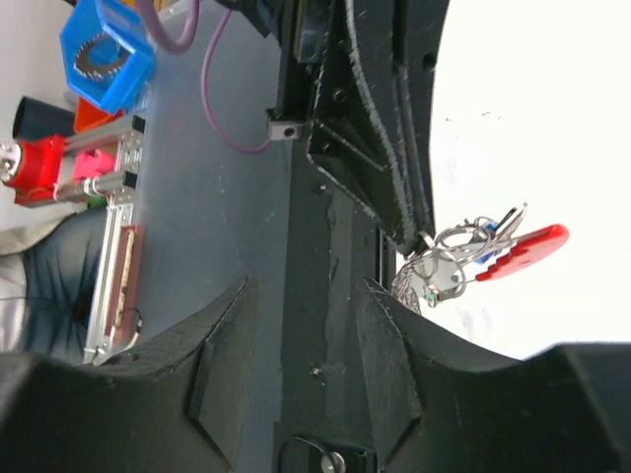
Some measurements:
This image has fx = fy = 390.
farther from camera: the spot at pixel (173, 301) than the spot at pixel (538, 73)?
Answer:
yes
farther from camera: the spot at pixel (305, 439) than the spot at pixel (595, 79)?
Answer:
yes
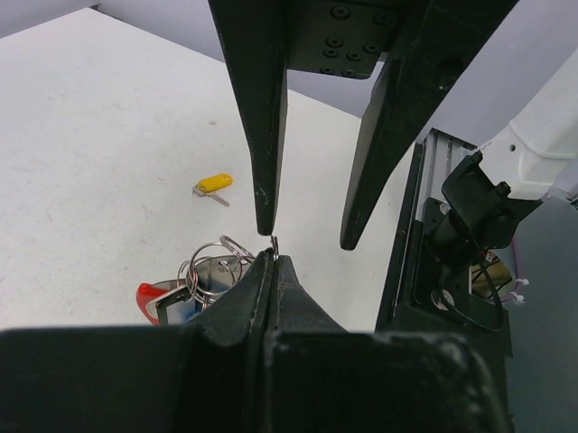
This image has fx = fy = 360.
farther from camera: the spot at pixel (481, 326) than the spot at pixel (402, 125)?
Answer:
yes
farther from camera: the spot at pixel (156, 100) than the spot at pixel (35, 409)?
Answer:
yes
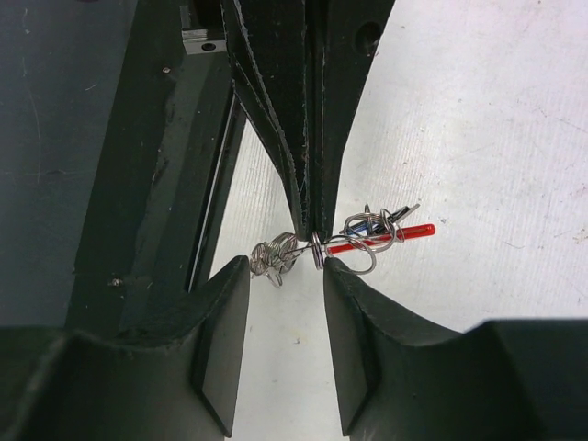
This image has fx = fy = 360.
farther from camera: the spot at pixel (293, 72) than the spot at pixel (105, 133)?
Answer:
no
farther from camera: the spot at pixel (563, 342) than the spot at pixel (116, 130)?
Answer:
no
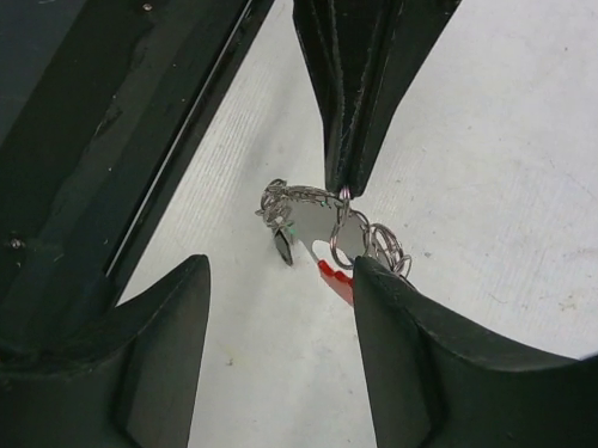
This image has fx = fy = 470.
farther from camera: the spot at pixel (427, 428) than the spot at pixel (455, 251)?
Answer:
no
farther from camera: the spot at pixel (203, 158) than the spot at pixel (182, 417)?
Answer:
yes
